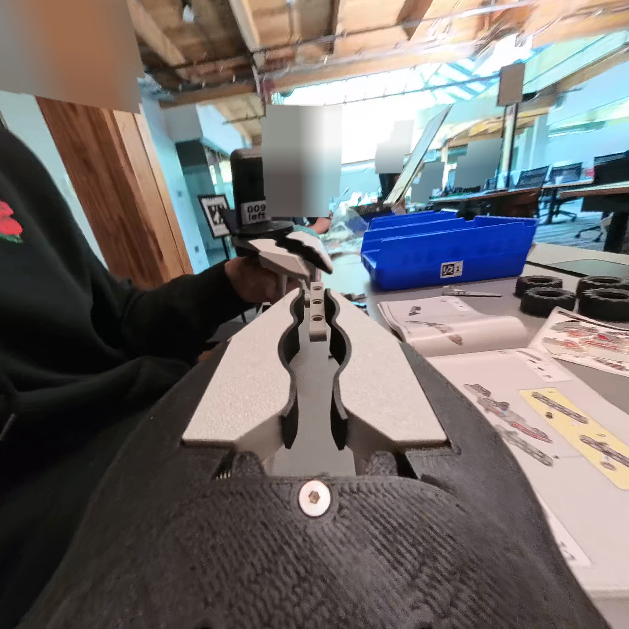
Tell me which of pixel (575, 122) and pixel (440, 115) sits nearer to the lens.
1. pixel (575, 122)
2. pixel (440, 115)
2
How far into the scene is pixel (202, 51), counting from the camera?
1. 25.2 feet
2. 12.7 feet
3. 6.4 feet
2
In terms of depth, which comes first from the camera: pixel (159, 202) or pixel (206, 11)?
1. pixel (159, 202)
2. pixel (206, 11)
1
Depth of pixel (493, 344) minus depth of pixel (11, 537)?
1. 0.7 feet
2. 1.1 feet
3. 0.4 feet
4. 1.8 feet
3
Estimate how far pixel (159, 202) lies from pixel (202, 51) in the physical scene.
1. 15.8 feet
2. 32.3 feet
3. 7.8 feet
4. 3.8 feet
1
